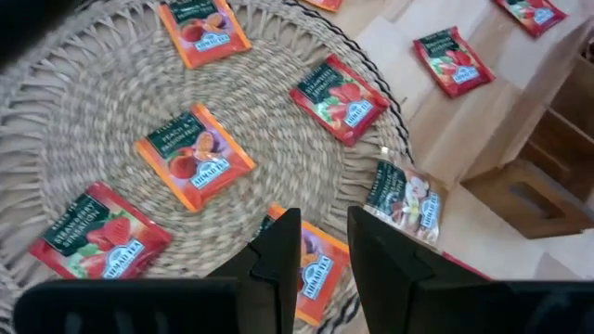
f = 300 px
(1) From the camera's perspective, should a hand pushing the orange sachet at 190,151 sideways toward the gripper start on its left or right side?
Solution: Left.
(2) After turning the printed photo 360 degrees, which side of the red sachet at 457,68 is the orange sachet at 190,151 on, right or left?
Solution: Left.
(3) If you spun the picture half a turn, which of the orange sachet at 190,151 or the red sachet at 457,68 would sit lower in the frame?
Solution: The red sachet.
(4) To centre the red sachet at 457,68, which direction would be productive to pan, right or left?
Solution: Right.
